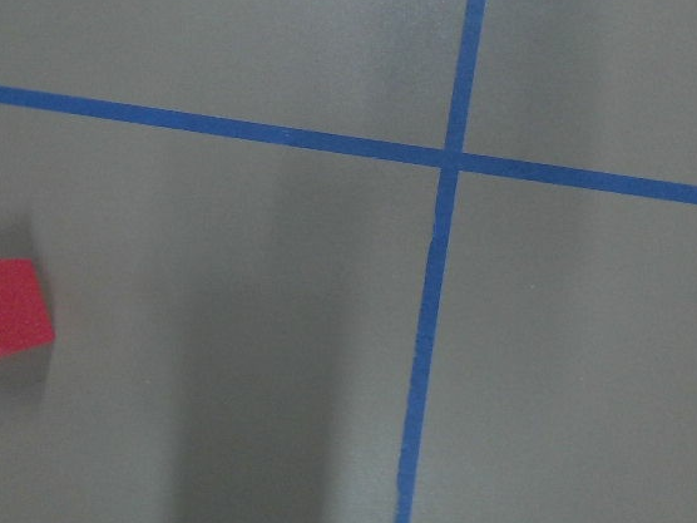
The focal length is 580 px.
Report the depth value at point x=166, y=400. I need it in metres. Roughly is fine. Leave out the unit.
0.33

For this image, determine the depth of point x=598, y=430. I need it in metres. Roughly is fine. Leave out the unit.
0.31

Give me the depth of point x=247, y=36. I need it in metres. Roughly is fine. Leave out the unit.
0.32

how far away is point x=218, y=366 from point x=327, y=460
I need it in metres. Roughly is fine. Leave out the unit.
0.08

Tell me the distance between the camera and point x=667, y=373. I need it in metres. Roughly is fine. Leave out the unit.
0.31

Depth reading at point x=218, y=366? I need it in metres. Roughly is fine. Leave out the unit.
0.33

Find the distance between point x=613, y=291 and the camera. I need it in metres. Roughly is fine. Leave out the unit.
0.31

